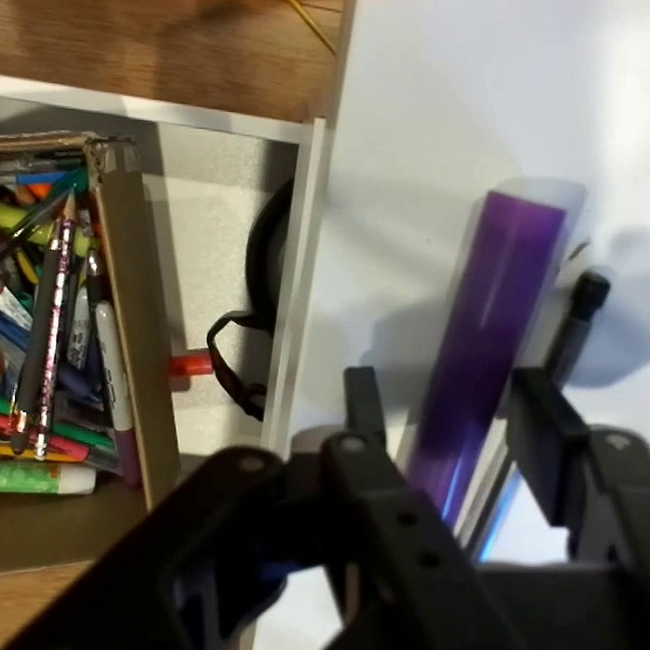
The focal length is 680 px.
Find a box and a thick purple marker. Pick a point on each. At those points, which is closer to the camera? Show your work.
Box: at (24, 532), depth ≈ 42.6 cm
Thick purple marker: at (522, 225), depth ≈ 16.2 cm
Compare the depths: 16.2 < 42.6
Closer to the camera: thick purple marker
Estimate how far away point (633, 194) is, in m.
0.175
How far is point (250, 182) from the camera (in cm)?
56.6
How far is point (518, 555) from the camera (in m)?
0.204
